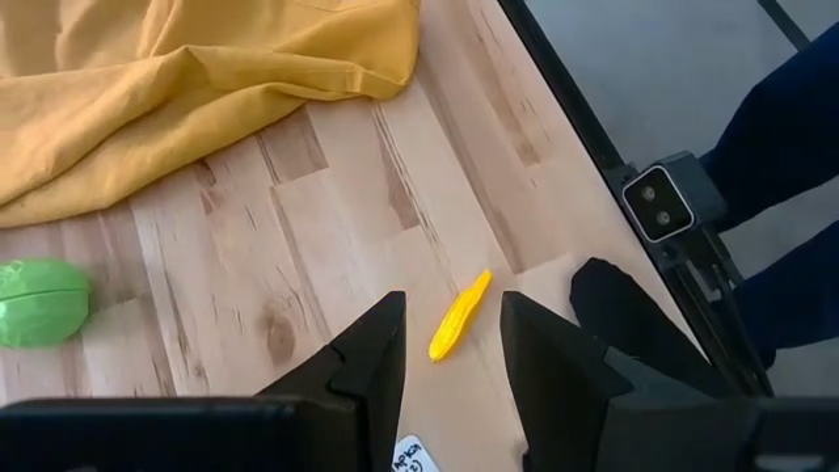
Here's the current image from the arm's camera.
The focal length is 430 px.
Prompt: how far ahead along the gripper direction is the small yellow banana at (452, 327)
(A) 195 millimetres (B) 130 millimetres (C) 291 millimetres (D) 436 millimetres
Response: B

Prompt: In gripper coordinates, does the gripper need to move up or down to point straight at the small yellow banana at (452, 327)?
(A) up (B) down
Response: B

